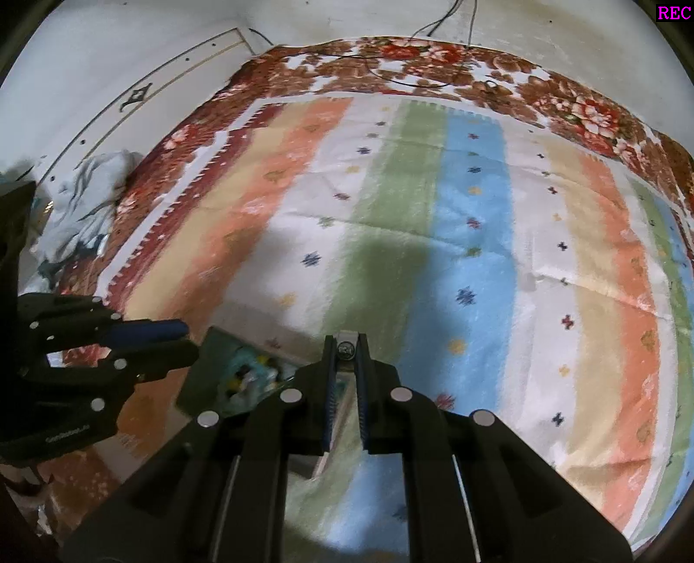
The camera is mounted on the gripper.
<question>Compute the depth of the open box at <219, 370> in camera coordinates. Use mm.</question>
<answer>In camera coordinates, the open box at <219, 370> has a depth of 249 millimetres.</answer>
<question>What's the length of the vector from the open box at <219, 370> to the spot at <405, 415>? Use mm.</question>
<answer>Taking depth into account, the open box at <219, 370> and the spot at <405, 415> are 240 millimetres apart.</answer>
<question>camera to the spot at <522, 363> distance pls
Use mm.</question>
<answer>Looking through the camera, the spot at <522, 363> is about 230 millimetres away.</answer>
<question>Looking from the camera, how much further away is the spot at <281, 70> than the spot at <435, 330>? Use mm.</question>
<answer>The distance from the camera to the spot at <281, 70> exceeds that to the spot at <435, 330> by 420 millimetres.</answer>
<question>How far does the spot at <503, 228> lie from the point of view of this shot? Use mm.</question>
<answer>In camera coordinates, the spot at <503, 228> has a depth of 313 millimetres.</answer>
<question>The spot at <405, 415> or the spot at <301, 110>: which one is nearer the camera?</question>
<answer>In the depth comparison of the spot at <405, 415> and the spot at <301, 110>, the closer one is the spot at <405, 415>.</answer>
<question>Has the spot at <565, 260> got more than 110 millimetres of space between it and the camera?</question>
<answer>Yes</answer>
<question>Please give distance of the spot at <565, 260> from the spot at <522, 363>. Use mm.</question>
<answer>The spot at <565, 260> and the spot at <522, 363> sit about 168 millimetres from each other.</answer>
